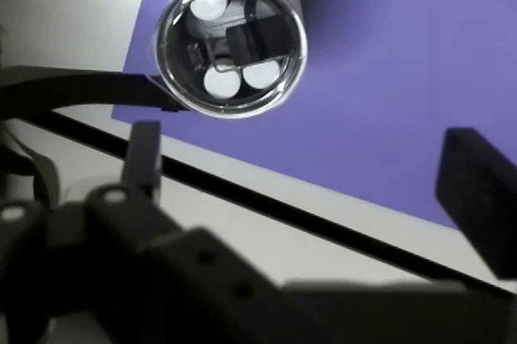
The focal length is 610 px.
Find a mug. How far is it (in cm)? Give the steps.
Pixel: (231, 31)
Endpoints: (157, 29), (302, 13)
Span in the image = √((302 - 157)² + (29 - 13)²) = 146 px
True span ≈ 8.1 cm
Distance from the camera = focal length × true span / span in the image = 610 × 8.1 / 146 = 33.8 cm
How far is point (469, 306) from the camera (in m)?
0.09
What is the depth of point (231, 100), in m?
0.36
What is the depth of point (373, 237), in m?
0.49
